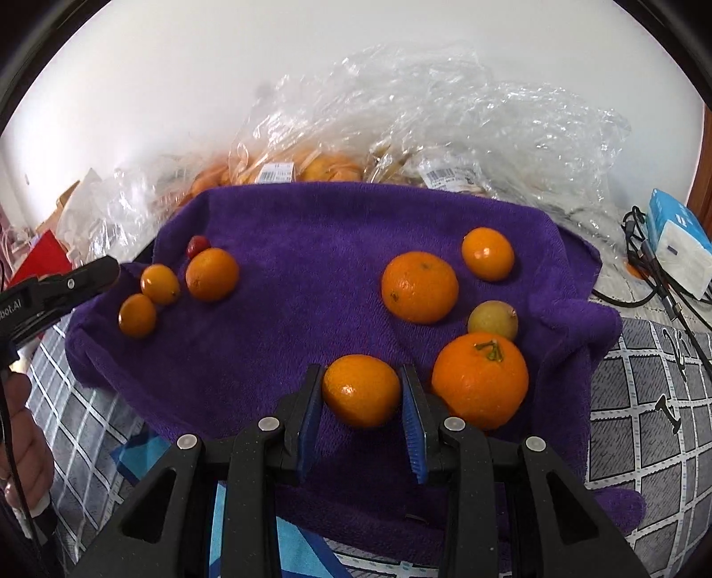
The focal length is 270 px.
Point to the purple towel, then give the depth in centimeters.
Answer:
[312, 230], 21.8 centimeters

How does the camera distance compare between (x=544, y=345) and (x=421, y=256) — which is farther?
(x=421, y=256)

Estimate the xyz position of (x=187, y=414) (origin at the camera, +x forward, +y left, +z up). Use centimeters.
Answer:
(12.2, 9.8, -6.3)

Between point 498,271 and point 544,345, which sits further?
point 498,271

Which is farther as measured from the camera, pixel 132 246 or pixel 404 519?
pixel 132 246

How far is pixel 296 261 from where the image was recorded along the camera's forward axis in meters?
0.195

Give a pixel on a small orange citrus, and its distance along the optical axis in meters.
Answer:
(362, 391), 0.099 meters

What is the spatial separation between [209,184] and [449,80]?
314 millimetres

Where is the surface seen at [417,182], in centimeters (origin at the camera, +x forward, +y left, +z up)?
(20.8, -4.6, 9.9)

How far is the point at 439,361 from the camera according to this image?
10.8 cm

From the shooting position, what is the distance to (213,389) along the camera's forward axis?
0.133 metres

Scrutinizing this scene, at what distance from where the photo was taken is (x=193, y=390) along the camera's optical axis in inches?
5.22

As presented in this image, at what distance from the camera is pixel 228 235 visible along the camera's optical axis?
0.232m

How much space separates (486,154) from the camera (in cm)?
20.4

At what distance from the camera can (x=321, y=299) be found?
168 millimetres

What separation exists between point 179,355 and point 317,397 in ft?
0.383

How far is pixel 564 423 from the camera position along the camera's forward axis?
79mm

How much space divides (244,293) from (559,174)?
0.309m

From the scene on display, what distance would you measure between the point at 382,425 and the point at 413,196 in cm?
15.7
